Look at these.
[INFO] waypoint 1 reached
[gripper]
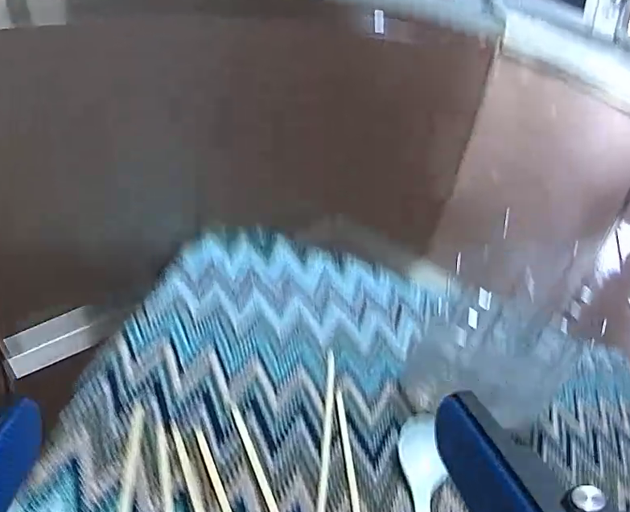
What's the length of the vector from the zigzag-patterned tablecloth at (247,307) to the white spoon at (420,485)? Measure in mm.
238

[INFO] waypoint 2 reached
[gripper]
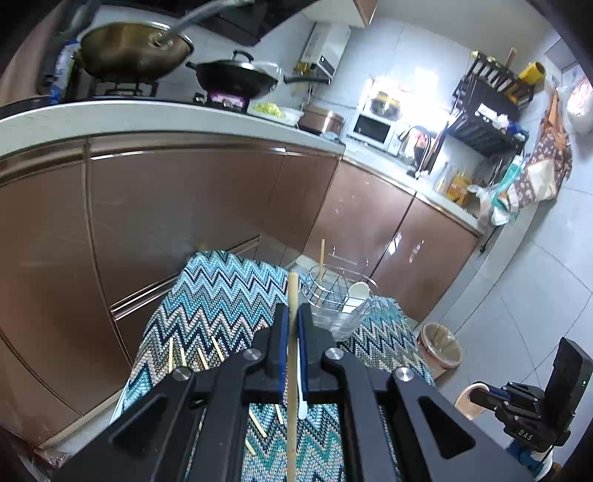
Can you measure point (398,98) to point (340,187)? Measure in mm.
980

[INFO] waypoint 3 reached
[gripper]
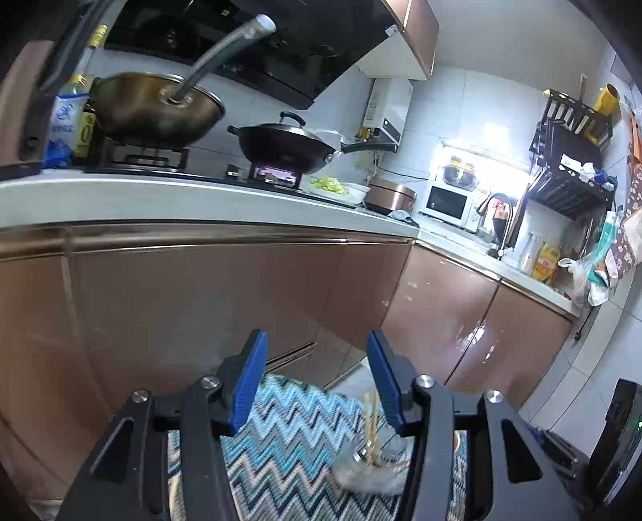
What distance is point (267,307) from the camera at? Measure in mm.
473

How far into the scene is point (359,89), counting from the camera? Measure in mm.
1171

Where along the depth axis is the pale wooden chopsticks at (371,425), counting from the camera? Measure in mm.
249

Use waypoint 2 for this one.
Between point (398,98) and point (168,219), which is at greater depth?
point (398,98)

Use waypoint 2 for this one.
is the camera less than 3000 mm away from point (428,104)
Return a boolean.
True

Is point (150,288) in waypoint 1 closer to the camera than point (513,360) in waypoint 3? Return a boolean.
True

